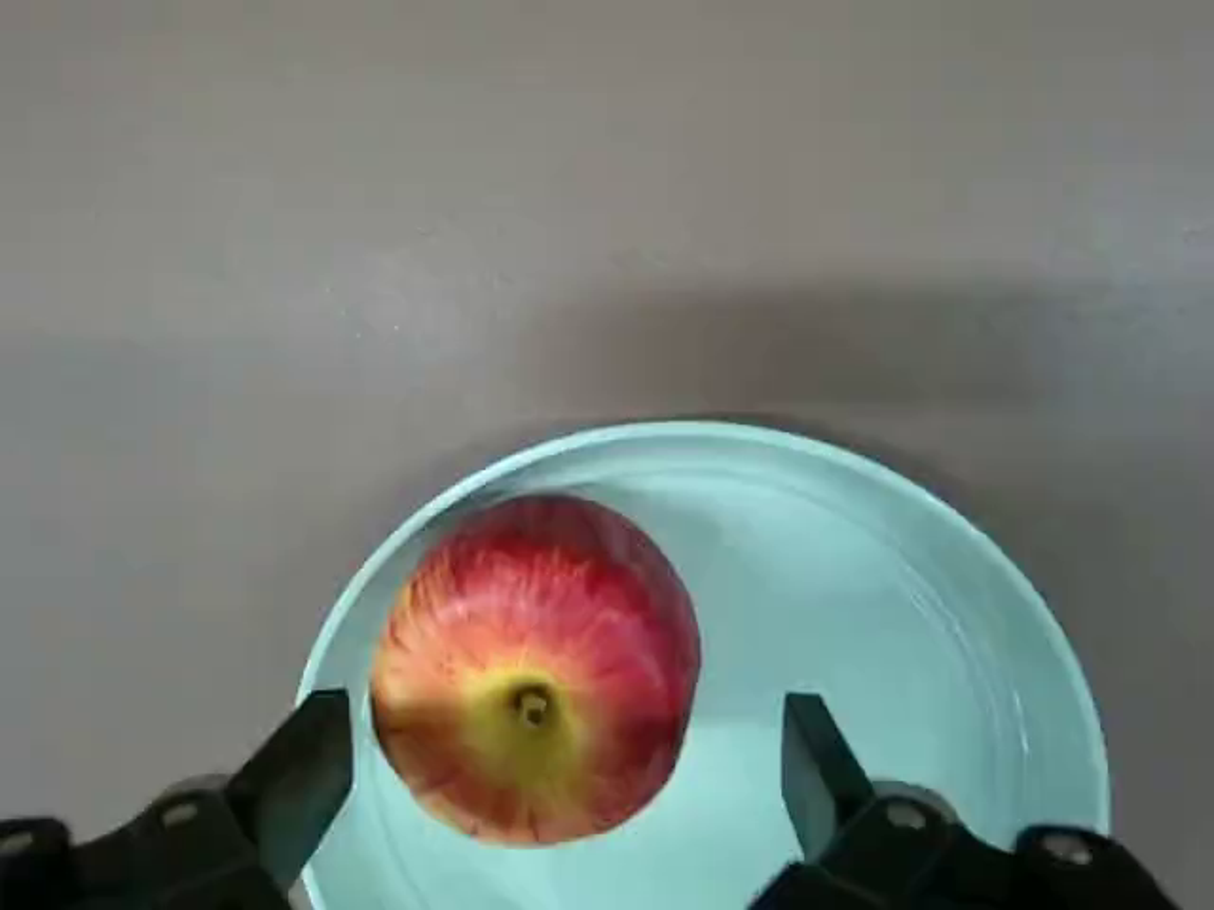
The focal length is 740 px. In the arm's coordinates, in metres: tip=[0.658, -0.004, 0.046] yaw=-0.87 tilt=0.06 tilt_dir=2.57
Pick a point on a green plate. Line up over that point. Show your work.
Green plate: pixel (841, 586)
Spot straight below the gripper: (571, 703)
Offset right in the picture: about 0.063 m
Offset up in the picture: about 0.016 m
Picture right, in the arm's axes = (cos(yaw), sin(yaw)) = (cos(-0.87), sin(-0.87)) = (0.645, -0.764)
Picture up, in the arm's axes = (-sin(yaw), cos(yaw)) = (0.764, 0.645)
Move = offset right * picture right + offset up * picture up = 0.063 * (0.645, -0.764) + 0.016 * (0.764, 0.645) = (0.053, -0.038) m
Target = tip + move = (0.658, -0.004) + (0.053, -0.038) = (0.711, -0.042) m
Distance to move = sqrt(0.053^2 + (-0.038)^2) = 0.065 m
Lined up already (within 0.02 m)? 0.065 >= 0.02, so no
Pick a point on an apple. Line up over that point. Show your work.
Apple: pixel (537, 664)
Spot straight below the gripper: (571, 703)
Offset right in the picture: about -0.004 m
Offset up in the picture: about 0.015 m
Picture right, in the arm's axes = (cos(yaw), sin(yaw)) = (cos(-0.87), sin(-0.87)) = (0.645, -0.764)
Picture up, in the arm's axes = (-sin(yaw), cos(yaw)) = (0.764, 0.645)
Move = offset right * picture right + offset up * picture up = -0.004 * (0.645, -0.764) + 0.015 * (0.764, 0.645) = (0.009, 0.013) m
Target = tip + move = (0.658, -0.004) + (0.009, 0.013) = (0.667, 0.009) m
Distance to move = sqrt(0.009^2 + 0.013^2) = 0.016 m
Lined up already (within 0.02 m)? 0.016 < 0.02, so yes
